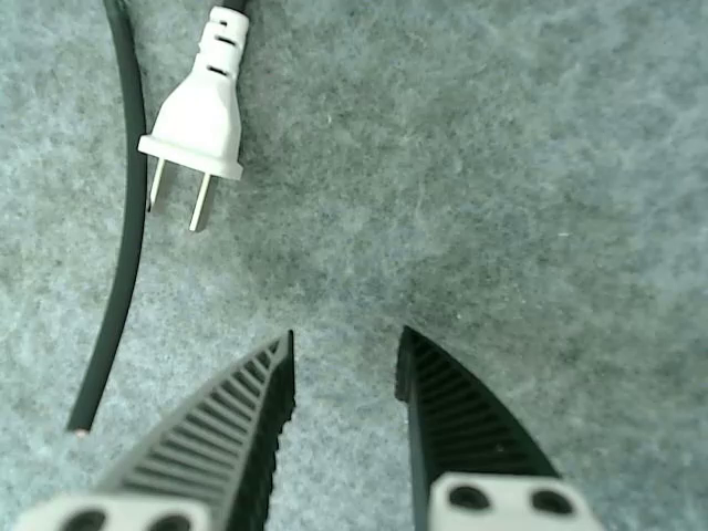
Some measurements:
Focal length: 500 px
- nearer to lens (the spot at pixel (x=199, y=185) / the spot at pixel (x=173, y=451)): the spot at pixel (x=173, y=451)
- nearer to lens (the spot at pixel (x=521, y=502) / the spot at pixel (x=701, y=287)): the spot at pixel (x=521, y=502)
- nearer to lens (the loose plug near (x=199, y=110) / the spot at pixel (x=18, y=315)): the loose plug near (x=199, y=110)
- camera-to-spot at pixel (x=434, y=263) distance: 13.2 cm
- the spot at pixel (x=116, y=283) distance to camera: 12.0 cm
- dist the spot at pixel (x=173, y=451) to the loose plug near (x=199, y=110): 7.7 cm
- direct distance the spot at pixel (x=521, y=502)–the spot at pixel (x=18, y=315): 14.6 cm
